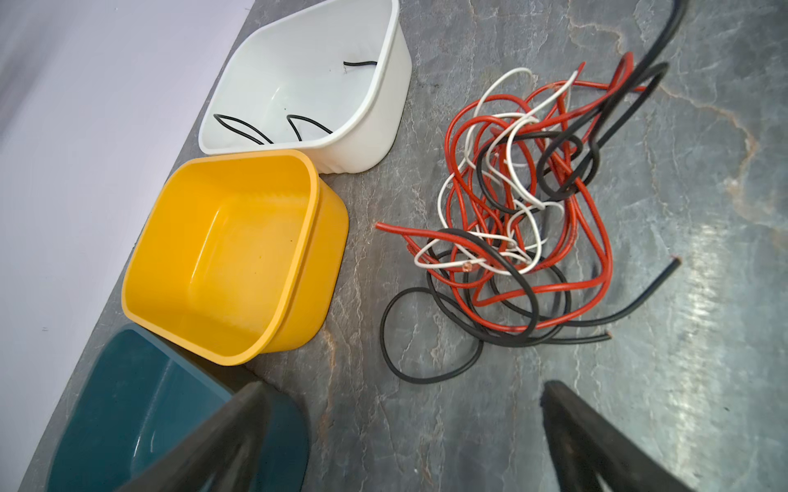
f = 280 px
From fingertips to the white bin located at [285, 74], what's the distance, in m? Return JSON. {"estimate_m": 0.415}
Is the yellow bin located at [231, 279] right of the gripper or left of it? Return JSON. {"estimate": "left"}
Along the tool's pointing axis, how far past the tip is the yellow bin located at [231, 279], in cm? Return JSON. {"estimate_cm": 20.5}
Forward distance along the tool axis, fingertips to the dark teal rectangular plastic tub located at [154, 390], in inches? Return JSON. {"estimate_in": 5.7}
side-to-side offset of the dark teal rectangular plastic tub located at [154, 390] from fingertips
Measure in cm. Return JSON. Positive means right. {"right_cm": -26.7}
